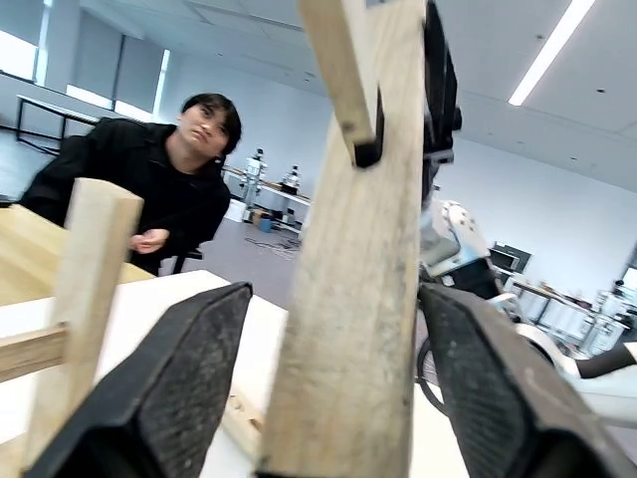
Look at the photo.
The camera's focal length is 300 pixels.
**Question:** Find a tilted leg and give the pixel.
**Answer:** (348, 219)

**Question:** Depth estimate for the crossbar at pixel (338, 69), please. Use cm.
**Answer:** about 7.7 centimetres

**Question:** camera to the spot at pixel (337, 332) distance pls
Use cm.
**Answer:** about 8.7 centimetres

